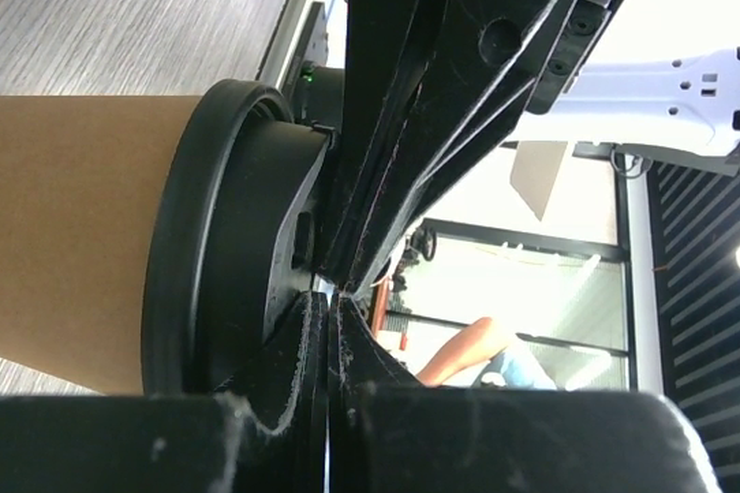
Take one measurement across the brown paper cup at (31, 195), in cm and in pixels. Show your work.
Physical size ≈ 6.1 cm
Opposite edges: (0, 356), (51, 97)
Size in the image = √((51 − 0)² + (356 − 97)²) = 264 px
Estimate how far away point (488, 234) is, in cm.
435.3
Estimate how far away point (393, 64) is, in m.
0.120
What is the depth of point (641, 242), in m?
4.173
